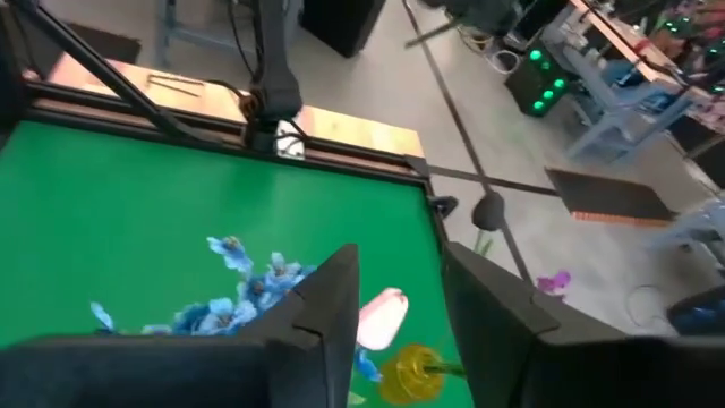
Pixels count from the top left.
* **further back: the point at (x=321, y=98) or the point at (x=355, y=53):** the point at (x=355, y=53)
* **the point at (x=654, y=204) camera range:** 130 in
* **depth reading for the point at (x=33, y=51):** 23 in
